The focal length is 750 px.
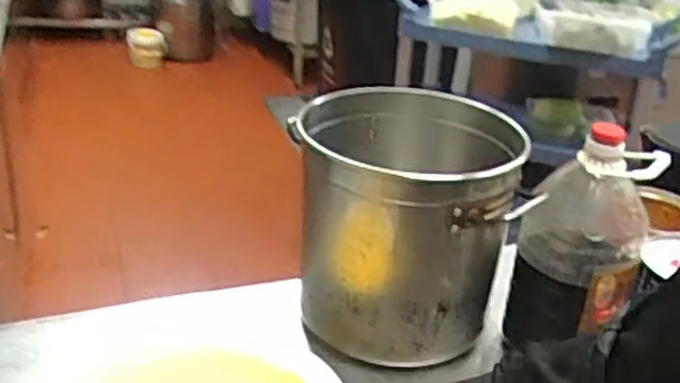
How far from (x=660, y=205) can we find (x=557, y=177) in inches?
14.65

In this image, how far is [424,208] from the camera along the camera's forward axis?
895 millimetres

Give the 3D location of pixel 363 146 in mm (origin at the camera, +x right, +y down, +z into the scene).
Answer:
(38, -71, 1185)

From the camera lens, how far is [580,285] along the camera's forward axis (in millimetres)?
954

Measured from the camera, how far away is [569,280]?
3.182ft

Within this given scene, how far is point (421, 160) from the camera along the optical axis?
1225 mm

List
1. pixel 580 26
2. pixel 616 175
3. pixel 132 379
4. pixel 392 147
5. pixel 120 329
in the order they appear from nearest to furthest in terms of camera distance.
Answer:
pixel 132 379
pixel 616 175
pixel 120 329
pixel 392 147
pixel 580 26

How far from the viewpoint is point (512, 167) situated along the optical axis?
0.923m

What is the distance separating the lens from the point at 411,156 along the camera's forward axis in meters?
1.198

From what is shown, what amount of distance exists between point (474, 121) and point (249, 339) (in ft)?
1.556

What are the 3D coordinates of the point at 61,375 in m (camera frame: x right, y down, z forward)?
(-0.352, 0.234, 0.985)

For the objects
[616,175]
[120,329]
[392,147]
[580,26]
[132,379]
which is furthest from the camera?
[580,26]

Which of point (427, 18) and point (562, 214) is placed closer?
point (562, 214)

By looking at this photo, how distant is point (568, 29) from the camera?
2.632m

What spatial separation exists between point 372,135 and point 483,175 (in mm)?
304

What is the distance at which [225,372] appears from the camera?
0.865 metres

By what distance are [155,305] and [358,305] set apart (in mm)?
329

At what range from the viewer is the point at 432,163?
1225 millimetres

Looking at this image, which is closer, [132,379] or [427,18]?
[132,379]

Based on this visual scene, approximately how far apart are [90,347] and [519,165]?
2.028ft

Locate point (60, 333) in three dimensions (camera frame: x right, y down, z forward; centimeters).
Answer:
(-37.3, 19.1, 104.3)

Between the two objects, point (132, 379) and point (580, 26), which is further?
point (580, 26)

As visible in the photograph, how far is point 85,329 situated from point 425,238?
493 mm
